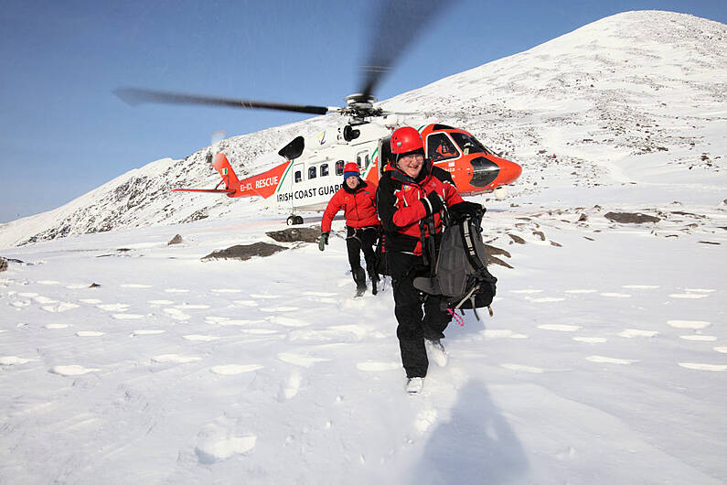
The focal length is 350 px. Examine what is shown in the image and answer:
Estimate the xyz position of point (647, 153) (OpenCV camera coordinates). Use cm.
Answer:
(1748, -548, 2134)

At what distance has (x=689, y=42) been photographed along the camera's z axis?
63.6 metres

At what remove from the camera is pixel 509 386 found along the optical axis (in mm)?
2418

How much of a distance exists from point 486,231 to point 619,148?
21584 millimetres

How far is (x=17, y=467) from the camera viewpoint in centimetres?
167

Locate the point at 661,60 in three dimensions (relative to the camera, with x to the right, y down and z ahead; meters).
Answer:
(49.01, -29.84, 57.09)

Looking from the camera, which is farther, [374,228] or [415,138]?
[374,228]

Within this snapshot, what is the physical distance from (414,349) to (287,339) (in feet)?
4.59

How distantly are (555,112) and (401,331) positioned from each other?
45.0 m

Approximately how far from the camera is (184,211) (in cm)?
3111

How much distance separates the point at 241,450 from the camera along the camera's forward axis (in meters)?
1.85

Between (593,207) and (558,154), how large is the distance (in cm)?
1381

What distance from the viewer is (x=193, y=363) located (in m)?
2.80

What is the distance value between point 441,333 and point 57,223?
71882 millimetres

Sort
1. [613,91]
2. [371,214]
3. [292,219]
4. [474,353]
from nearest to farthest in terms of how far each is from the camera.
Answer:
[474,353]
[371,214]
[292,219]
[613,91]

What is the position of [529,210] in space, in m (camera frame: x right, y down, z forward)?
(6.29, -1.19, 13.12)

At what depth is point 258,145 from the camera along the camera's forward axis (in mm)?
51219

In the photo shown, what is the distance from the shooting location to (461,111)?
45.5m

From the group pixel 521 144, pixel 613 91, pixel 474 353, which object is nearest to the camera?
pixel 474 353

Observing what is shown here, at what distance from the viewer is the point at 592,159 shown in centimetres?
2259

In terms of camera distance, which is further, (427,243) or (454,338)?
(454,338)

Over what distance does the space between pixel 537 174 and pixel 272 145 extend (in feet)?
128

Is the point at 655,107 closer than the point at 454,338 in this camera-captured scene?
No
